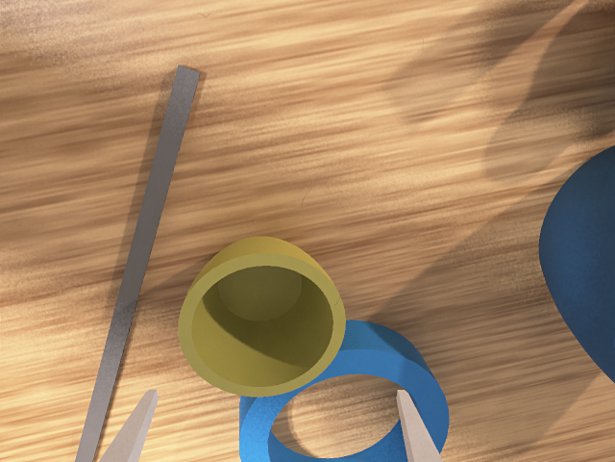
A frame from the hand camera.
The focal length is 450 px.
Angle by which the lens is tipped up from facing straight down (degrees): 22
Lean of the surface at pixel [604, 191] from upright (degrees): 12
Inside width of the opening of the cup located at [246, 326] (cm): 5.2
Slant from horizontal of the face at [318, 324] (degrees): 79
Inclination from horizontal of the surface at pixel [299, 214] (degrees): 0
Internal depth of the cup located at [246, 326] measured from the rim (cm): 3.5
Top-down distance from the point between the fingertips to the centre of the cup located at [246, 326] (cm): 0.7
